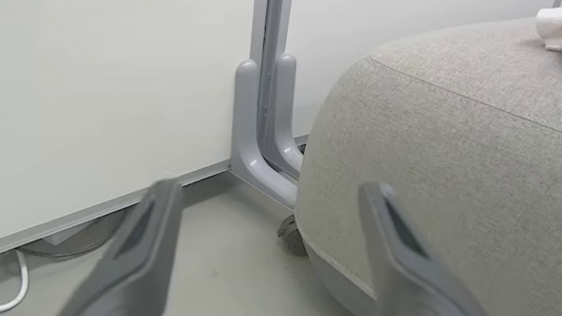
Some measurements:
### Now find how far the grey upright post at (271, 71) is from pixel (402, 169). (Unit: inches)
Straight line: 14.9 in.

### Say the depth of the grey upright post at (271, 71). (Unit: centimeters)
About 72.9 cm from the camera.

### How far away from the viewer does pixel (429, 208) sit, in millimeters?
Looks like 385 mm.

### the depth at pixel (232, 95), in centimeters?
Its depth is about 69.7 cm.

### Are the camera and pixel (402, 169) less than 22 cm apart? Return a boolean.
False

